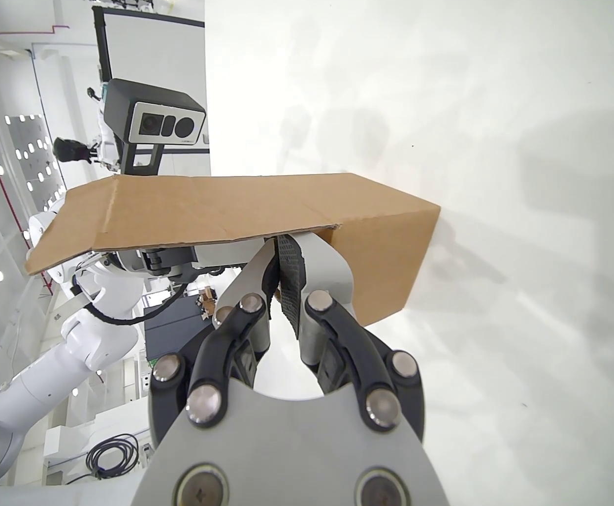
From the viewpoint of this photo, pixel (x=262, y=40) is 27.0 cm away.
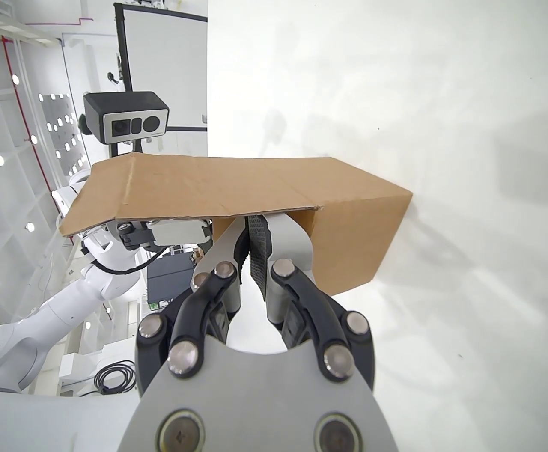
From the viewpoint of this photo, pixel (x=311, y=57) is 19.1 cm away.
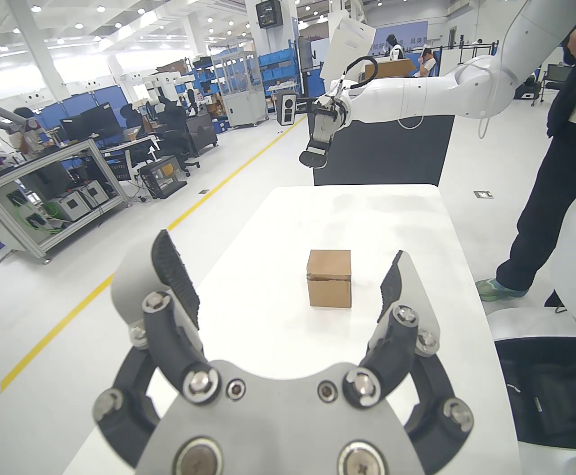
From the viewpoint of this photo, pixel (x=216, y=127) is 616.6 cm away.
